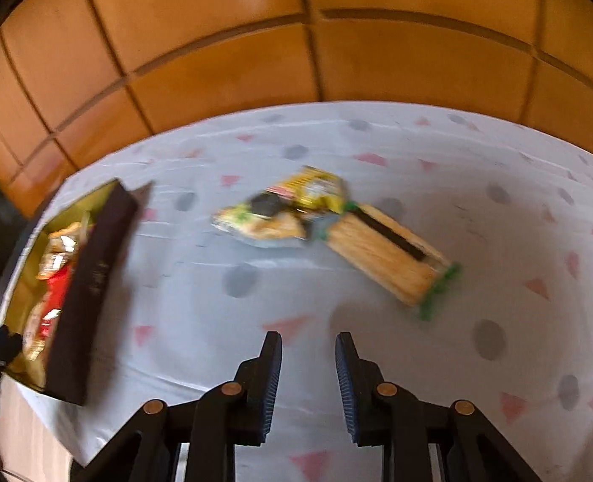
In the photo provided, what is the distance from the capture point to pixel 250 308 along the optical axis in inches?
7.37

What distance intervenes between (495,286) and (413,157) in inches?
6.65

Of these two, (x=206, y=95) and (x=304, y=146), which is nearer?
(x=304, y=146)

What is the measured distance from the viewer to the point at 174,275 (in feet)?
0.720

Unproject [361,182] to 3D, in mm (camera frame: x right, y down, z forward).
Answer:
(64, -60, 252)

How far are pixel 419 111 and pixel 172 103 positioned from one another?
17.75 inches

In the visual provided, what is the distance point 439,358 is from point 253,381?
13.1 cm

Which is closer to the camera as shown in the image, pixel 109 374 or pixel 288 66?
pixel 109 374

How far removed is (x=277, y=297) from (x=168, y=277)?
0.111 meters

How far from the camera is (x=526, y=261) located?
16.8 centimetres

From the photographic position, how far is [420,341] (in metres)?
0.152

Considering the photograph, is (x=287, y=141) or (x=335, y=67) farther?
(x=335, y=67)

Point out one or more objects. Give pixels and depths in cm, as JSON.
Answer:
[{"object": "yellow-green snack packet", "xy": [292, 210], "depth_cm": 21.4}]

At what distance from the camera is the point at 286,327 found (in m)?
0.173

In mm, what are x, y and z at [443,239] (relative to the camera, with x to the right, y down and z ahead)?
(126, -4, 198)

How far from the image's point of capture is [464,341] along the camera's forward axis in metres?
0.144

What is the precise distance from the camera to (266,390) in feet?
0.249

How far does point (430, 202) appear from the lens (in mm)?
225
